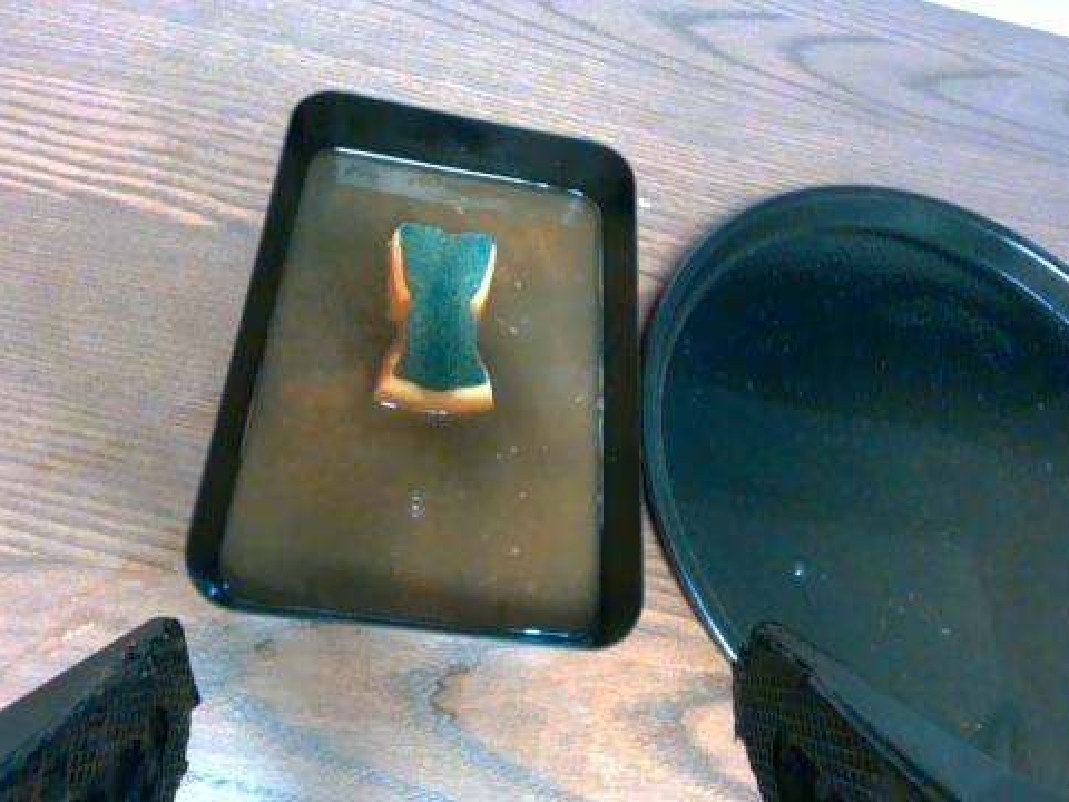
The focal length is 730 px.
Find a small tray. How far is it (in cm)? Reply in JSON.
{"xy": [457, 555], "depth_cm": 33.0}
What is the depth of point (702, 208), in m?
0.446
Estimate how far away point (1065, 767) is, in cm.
34.2
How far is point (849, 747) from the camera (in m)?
0.070
